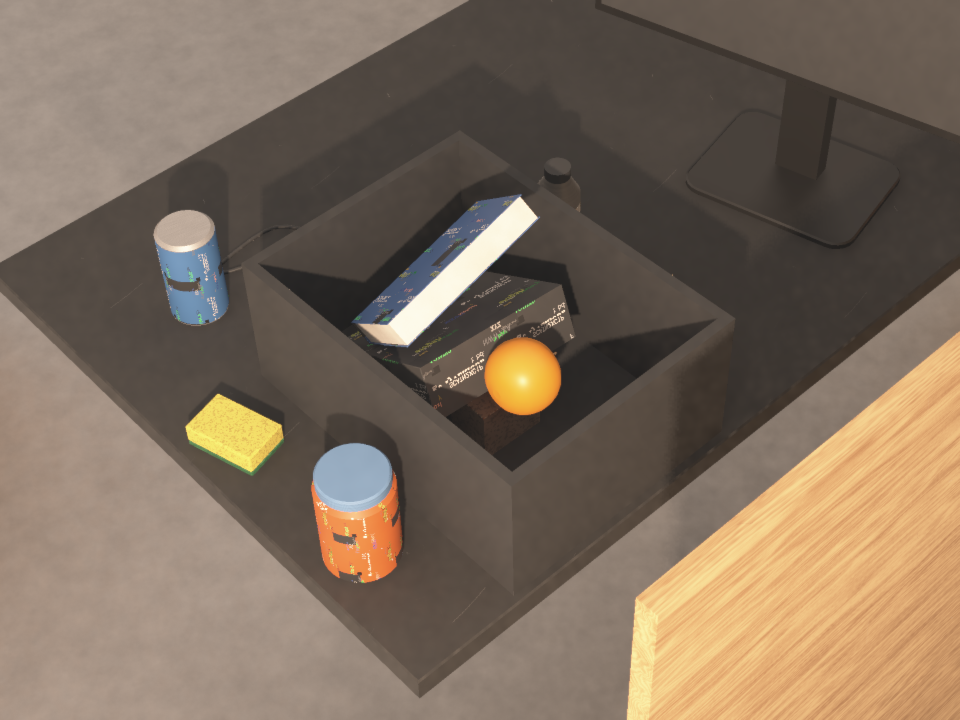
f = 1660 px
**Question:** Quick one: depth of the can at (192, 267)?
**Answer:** 1.80 metres

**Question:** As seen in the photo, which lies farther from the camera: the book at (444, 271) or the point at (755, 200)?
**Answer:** the point at (755, 200)

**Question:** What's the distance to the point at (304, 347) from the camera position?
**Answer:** 1.68 metres

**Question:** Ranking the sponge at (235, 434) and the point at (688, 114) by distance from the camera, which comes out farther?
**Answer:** the point at (688, 114)

